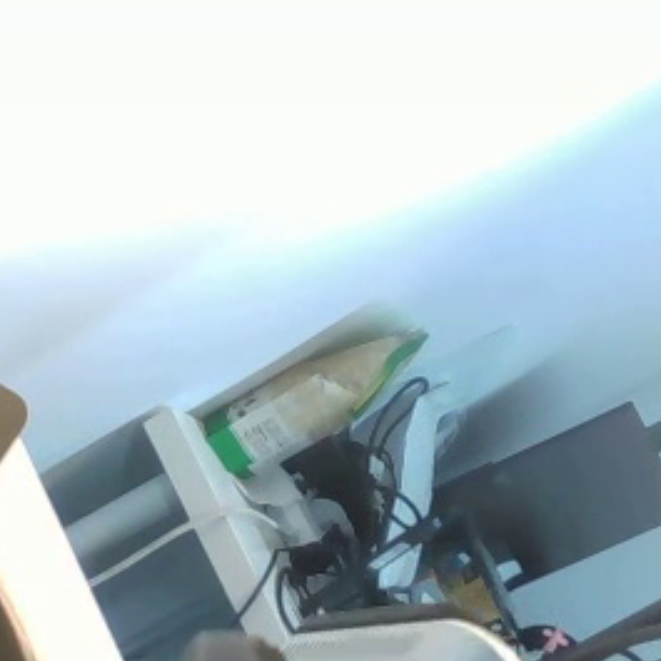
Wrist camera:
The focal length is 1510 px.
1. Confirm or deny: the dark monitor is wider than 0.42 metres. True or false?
false
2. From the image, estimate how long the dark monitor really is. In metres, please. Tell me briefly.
About 0.27 metres, I think.
